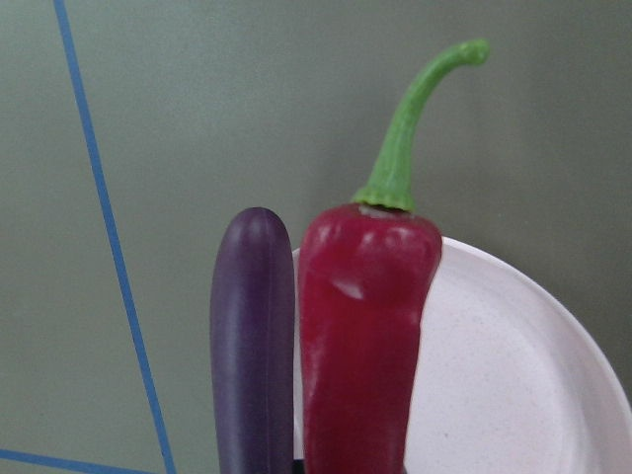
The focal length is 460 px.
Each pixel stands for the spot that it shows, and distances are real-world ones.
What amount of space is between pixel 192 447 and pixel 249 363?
0.17 m

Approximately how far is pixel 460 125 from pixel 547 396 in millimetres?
130

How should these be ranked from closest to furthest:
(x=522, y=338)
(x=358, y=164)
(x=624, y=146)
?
(x=624, y=146) < (x=522, y=338) < (x=358, y=164)

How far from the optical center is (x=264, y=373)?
216 mm

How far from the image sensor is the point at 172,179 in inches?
11.85

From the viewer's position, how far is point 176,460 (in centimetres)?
34.6

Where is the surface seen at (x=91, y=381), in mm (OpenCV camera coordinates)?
(-185, 118, 377)

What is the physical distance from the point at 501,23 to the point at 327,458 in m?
0.19

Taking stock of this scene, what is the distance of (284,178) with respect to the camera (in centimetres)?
26.2

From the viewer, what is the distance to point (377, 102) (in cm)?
23.0

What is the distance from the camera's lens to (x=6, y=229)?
0.40 metres

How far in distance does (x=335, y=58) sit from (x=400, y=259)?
5.89 inches

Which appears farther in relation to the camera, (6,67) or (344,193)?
(6,67)

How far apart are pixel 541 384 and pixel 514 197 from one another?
8.7 centimetres

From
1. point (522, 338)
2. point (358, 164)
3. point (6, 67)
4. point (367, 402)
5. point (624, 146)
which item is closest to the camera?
point (367, 402)

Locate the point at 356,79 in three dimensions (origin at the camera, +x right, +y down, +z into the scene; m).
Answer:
(0.021, -0.081, 0.233)

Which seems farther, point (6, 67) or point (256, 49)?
point (6, 67)

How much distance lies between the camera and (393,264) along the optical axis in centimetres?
12.4

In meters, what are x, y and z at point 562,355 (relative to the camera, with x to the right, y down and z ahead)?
(0.106, 0.050, 0.196)

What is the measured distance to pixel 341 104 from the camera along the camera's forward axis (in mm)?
239

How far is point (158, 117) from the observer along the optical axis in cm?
29.7

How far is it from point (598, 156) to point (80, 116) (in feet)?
1.07

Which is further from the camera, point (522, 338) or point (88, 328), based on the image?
point (88, 328)
